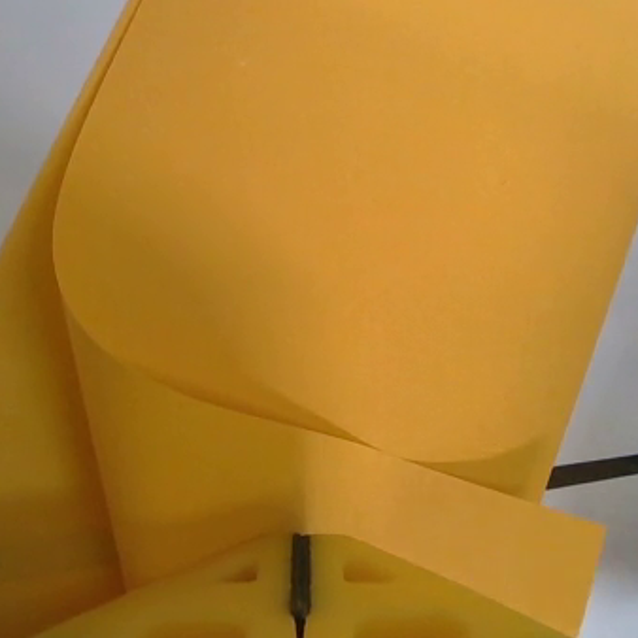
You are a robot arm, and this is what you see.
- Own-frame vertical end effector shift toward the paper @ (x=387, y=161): Up
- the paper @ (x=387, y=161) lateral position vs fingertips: 0.011 m right
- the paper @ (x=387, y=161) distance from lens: 0.097 m
